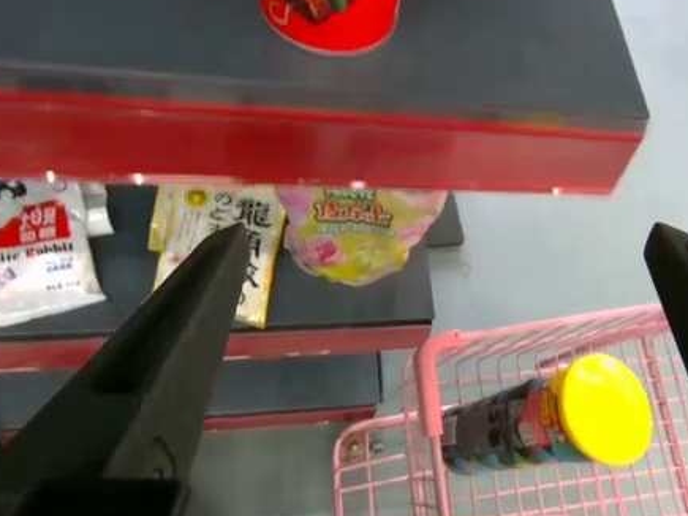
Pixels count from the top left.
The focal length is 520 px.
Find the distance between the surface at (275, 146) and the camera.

23.5 cm

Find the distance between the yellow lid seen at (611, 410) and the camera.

30.9 cm

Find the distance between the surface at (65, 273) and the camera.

58.7 cm

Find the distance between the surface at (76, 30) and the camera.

22.2 cm

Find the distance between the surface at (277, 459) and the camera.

102.4 cm

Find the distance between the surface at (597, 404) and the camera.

31.0 cm

